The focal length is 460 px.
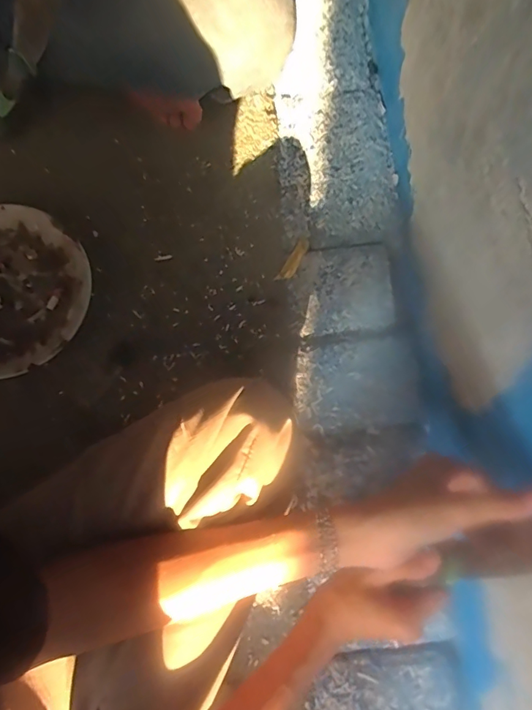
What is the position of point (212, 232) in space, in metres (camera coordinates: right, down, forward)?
(-0.060, -0.138, 0.534)

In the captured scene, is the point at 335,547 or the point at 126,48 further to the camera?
the point at 126,48

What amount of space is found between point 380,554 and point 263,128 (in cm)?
49.1

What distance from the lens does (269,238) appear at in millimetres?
532

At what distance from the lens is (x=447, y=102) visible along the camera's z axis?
420 mm

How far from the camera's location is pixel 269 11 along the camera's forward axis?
1.424 ft

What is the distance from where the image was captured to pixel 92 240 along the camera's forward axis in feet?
1.744

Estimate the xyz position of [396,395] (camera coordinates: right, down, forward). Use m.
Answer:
(0.140, 0.045, 0.484)

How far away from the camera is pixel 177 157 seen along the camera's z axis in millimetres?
551

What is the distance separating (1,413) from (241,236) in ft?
1.063

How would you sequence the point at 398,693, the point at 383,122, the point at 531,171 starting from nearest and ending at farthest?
1. the point at 531,171
2. the point at 398,693
3. the point at 383,122

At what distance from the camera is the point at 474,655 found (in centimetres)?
41.2

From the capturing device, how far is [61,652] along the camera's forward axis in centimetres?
29.7

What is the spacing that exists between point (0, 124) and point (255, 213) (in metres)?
0.304

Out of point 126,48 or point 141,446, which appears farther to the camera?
point 126,48

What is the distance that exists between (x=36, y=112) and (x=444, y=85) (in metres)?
0.442

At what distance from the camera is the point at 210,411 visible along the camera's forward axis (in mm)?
339

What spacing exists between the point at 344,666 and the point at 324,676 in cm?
2.2

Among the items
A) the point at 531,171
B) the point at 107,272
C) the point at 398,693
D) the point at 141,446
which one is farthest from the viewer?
the point at 107,272

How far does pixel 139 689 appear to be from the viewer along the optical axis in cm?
32.8

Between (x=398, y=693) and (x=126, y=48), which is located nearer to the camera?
(x=398, y=693)

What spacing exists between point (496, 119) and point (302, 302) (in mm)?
243

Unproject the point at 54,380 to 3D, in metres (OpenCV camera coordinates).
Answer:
(-0.224, 0.028, 0.486)
